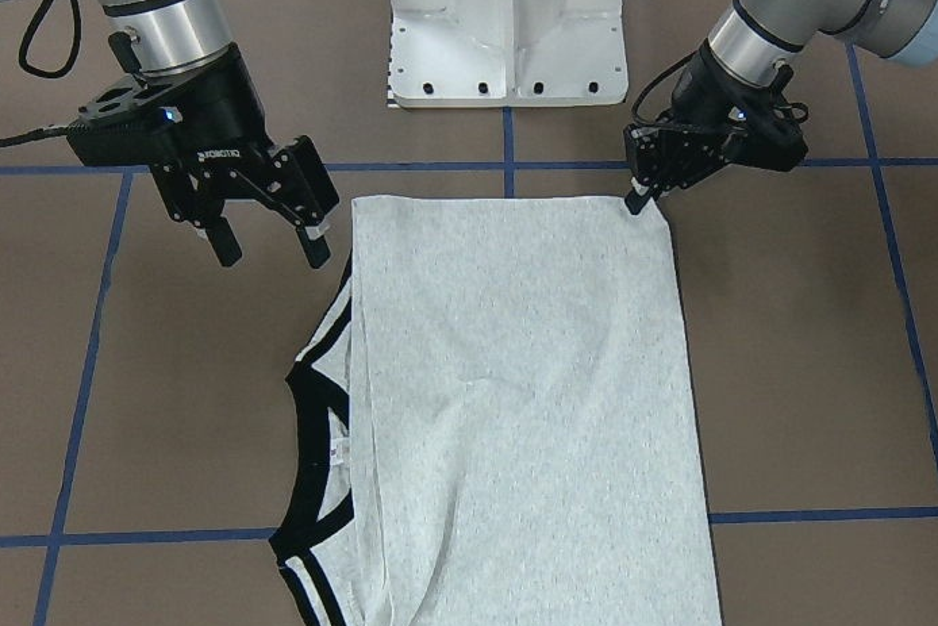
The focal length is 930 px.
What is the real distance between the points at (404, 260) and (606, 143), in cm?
26.2
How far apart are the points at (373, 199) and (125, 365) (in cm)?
28.8
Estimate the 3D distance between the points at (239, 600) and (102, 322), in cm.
31.7
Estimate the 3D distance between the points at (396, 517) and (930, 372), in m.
0.533
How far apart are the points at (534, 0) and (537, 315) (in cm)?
35.0
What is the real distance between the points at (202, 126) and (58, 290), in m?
0.363
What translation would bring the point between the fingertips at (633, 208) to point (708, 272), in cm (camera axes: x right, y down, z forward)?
7.8, 6.6, -0.2
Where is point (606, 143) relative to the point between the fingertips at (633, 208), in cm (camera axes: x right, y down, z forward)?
-2.6, -8.2, 5.6
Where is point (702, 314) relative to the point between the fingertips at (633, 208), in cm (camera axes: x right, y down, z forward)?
6.7, 11.1, -2.6
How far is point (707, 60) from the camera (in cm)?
82.0
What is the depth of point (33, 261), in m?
0.924
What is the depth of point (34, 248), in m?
0.930
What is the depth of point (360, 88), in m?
1.033
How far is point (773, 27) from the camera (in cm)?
77.6
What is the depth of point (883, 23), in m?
0.787
